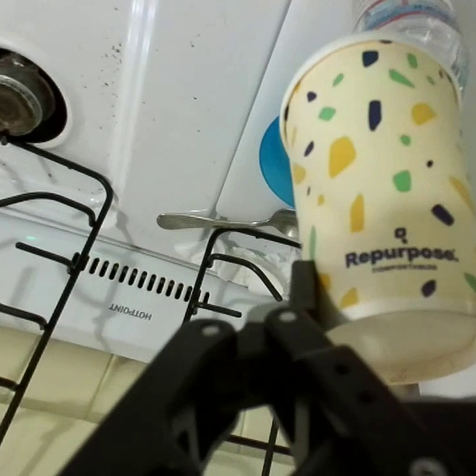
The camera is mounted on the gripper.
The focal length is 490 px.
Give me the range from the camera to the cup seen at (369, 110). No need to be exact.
17 cm

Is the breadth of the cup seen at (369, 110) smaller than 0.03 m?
No

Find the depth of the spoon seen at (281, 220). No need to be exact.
53 cm

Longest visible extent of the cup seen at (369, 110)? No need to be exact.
13 cm

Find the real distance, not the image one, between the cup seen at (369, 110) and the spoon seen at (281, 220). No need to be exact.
36 cm

